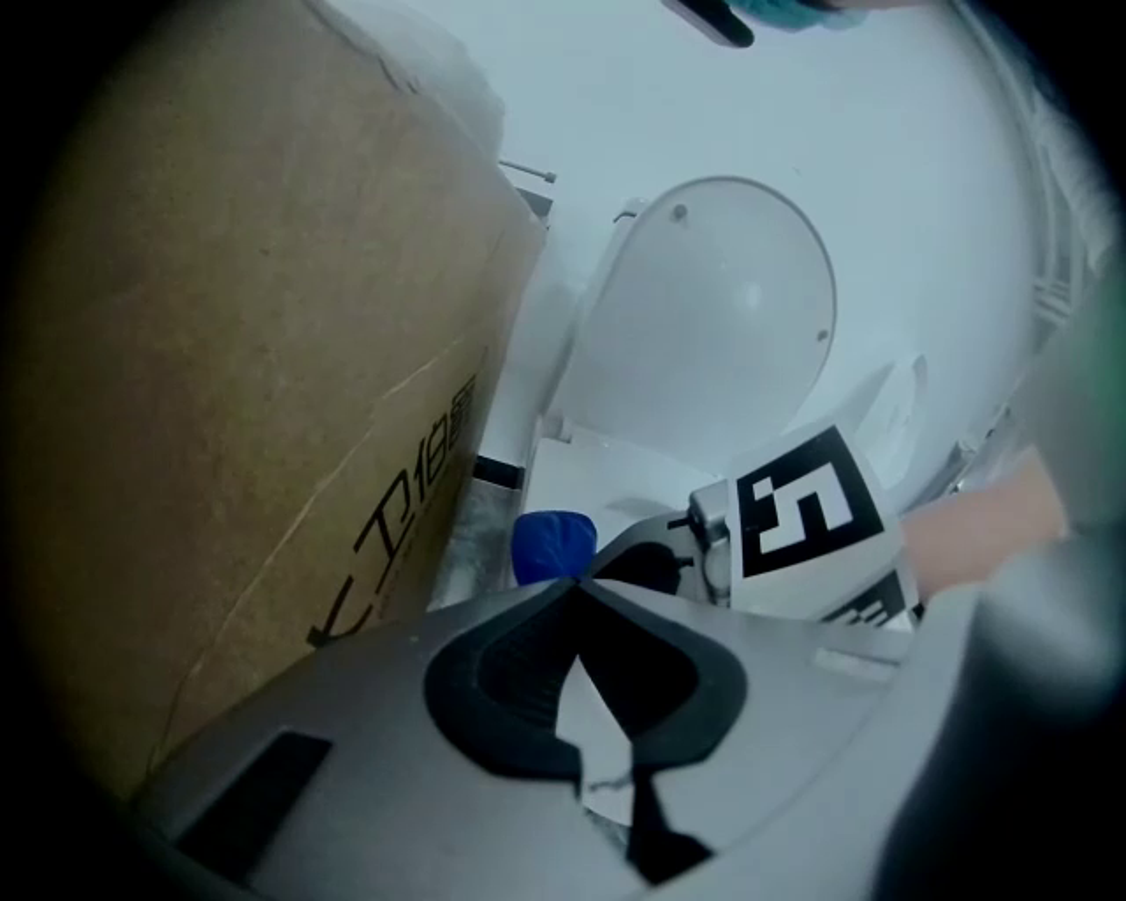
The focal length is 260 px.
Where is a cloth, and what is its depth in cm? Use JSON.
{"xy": [551, 546], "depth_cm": 19.1}
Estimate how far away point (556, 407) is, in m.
0.358
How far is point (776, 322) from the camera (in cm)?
28.5
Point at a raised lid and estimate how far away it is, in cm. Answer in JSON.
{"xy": [704, 344], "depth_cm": 30.8}
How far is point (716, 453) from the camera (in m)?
0.407
